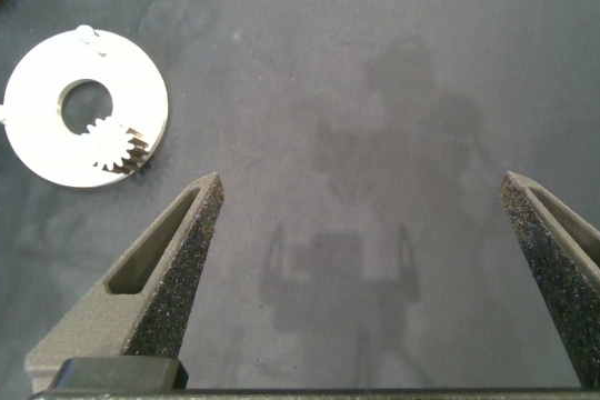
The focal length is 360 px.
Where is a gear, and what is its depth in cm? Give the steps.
Location: (117, 143)
Edge pixels: (103, 169), (125, 127)
Size in the image = √((125 − 103)² + (169 − 127)²) = 47 px
Real size ≈ 3.8 cm
Depth = focal length × real size ÷ size in the image = 360 × 3.8 ÷ 47 = 29.1 cm
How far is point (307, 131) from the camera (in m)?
0.32
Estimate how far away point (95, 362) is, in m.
0.06
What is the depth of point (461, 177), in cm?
31.1
